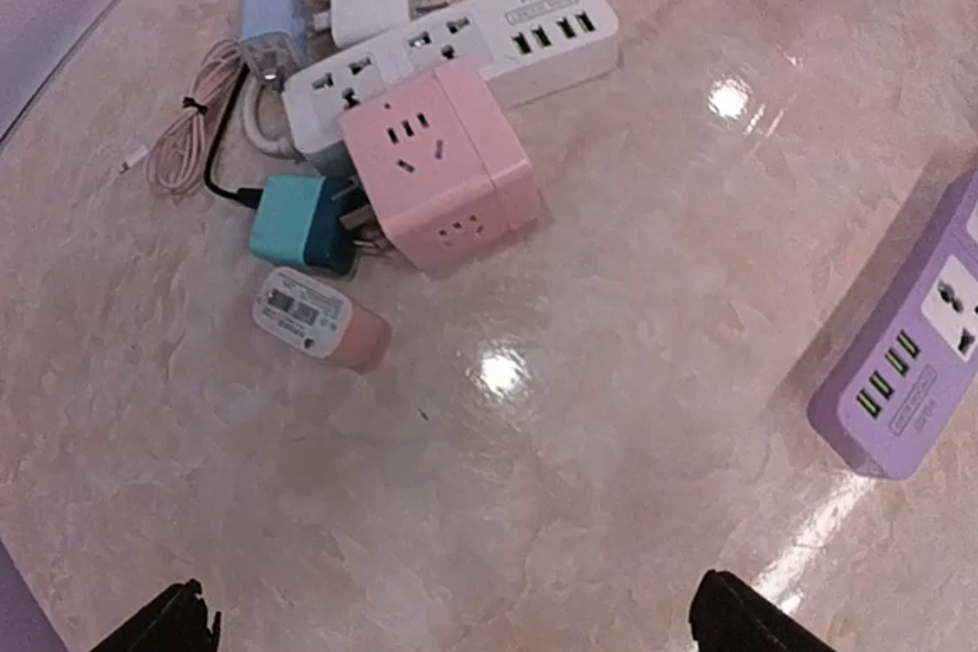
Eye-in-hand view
1. If the wrist rolled 180 degrees so the camera is upside down, would the purple power strip at (894, 390) show up to the right or left of the teal adapter at (299, 231)? Answer in JSON.
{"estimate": "left"}
2. Going left to right through the image, is the purple power strip at (894, 390) the first of the teal adapter at (299, 231) and the purple power strip at (894, 390) you would count? Answer in JSON.
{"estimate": "no"}
